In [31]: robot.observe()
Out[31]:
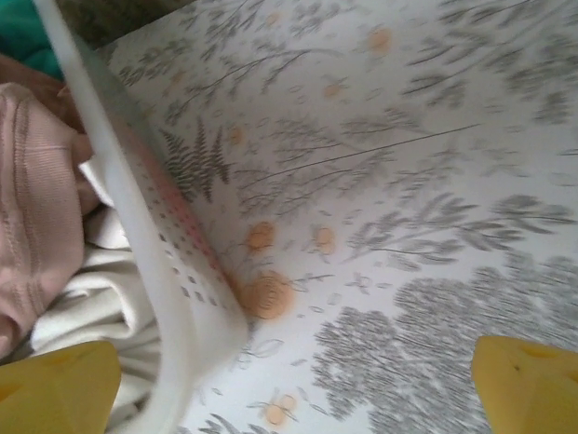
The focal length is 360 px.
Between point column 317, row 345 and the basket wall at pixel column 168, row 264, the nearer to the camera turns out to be the basket wall at pixel column 168, row 264.
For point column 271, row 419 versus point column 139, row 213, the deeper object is point column 271, row 419.
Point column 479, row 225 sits 18.1 centimeters from the camera.
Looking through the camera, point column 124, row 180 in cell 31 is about 15.3 centimeters away.
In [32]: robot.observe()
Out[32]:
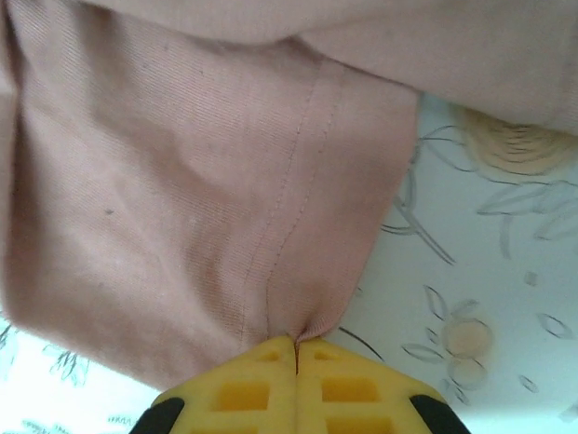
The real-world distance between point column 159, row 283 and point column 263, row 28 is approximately 7.4 centimeters.
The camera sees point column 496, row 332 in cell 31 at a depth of 16.8 centimeters.
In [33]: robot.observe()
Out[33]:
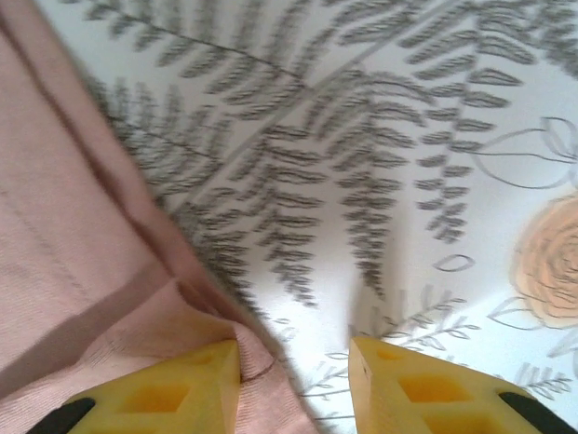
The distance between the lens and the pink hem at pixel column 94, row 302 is 8.8 centimeters.
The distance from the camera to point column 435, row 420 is 5.8 centimeters.
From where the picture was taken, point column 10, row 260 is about 8.4 centimeters away.
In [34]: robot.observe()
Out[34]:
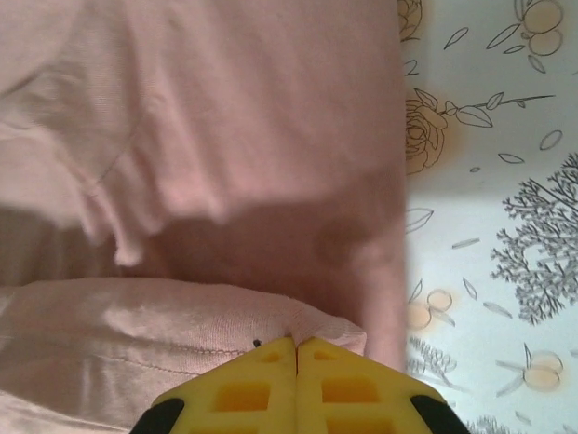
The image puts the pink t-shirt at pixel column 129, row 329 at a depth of 12.0 centimeters.
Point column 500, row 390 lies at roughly 13.4 centimeters from the camera.
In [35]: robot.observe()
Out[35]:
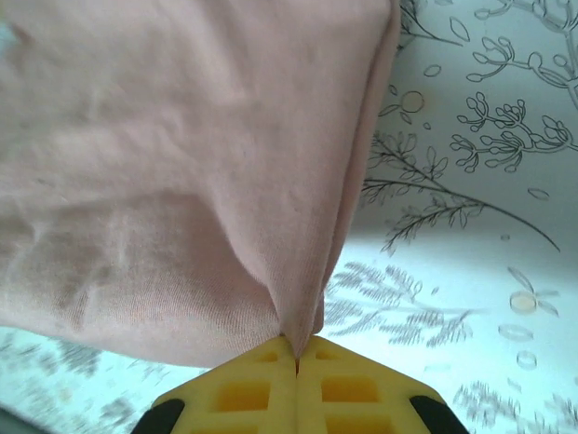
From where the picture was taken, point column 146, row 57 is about 18.6 centimeters away.
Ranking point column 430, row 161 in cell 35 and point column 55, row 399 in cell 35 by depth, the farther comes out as point column 55, row 399 in cell 35.
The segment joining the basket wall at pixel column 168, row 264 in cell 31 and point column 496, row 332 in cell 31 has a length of 15.0 centimeters.
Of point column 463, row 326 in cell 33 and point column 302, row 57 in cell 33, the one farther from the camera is point column 463, row 326 in cell 33.
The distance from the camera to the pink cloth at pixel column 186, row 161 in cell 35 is 16.2 centimeters.
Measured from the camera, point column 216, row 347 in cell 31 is 18.2 centimeters away.
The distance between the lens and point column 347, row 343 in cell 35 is 16.9 centimeters.
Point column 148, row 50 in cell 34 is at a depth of 13.4 centimeters.
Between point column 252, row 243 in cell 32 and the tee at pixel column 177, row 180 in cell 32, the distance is 2.7 centimeters.
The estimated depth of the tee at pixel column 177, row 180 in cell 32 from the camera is 9.9 centimeters.
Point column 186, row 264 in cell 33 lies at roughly 8.8 centimeters from the camera.
